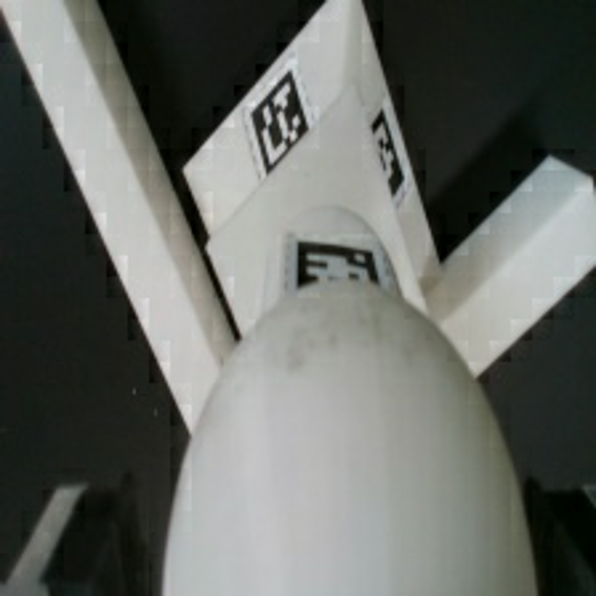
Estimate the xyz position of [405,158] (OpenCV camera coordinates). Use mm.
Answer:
(46, -34, 189)

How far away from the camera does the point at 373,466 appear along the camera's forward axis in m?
0.049

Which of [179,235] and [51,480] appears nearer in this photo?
[179,235]

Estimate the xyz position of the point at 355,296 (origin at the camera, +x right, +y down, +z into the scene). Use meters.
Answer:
(0.008, 0.000, 0.062)

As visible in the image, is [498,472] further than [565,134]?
No

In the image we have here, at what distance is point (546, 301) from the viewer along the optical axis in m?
0.177

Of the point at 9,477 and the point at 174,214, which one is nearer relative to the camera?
the point at 174,214

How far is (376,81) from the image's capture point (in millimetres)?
180

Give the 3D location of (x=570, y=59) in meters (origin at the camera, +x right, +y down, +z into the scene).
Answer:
(0.120, -0.059, 0.189)

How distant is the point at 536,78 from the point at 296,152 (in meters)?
0.125

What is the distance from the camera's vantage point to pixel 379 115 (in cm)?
18.1

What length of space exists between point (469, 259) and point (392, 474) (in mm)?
160

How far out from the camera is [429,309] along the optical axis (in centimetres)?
19.1

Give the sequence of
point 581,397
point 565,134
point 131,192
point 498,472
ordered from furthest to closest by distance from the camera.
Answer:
point 581,397, point 565,134, point 131,192, point 498,472

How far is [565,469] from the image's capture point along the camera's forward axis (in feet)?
0.751

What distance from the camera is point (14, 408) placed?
0.719ft

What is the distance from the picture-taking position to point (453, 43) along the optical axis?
0.615 feet

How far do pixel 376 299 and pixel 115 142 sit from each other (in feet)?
0.469

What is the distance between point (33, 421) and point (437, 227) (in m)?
0.214

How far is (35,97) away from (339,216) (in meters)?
0.153

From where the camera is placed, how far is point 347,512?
0.155 ft

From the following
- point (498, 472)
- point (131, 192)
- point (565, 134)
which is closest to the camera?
point (498, 472)

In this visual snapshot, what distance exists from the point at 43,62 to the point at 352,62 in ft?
0.407
